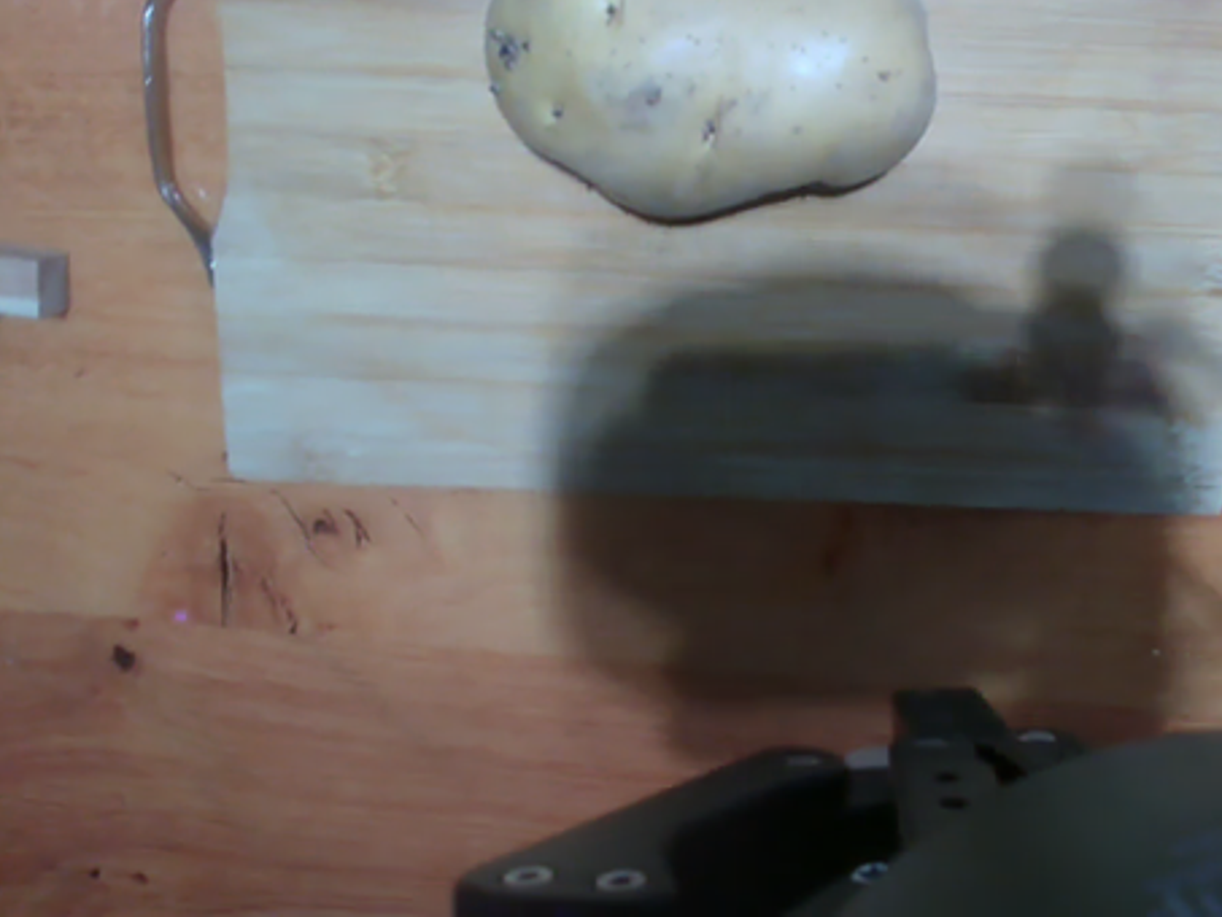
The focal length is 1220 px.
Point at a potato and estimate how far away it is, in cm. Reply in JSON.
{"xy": [710, 71], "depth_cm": 31.3}
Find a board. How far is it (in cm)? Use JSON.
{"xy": [945, 338], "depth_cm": 39.5}
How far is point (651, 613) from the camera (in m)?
0.427
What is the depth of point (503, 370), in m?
0.397
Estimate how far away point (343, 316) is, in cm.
39.1
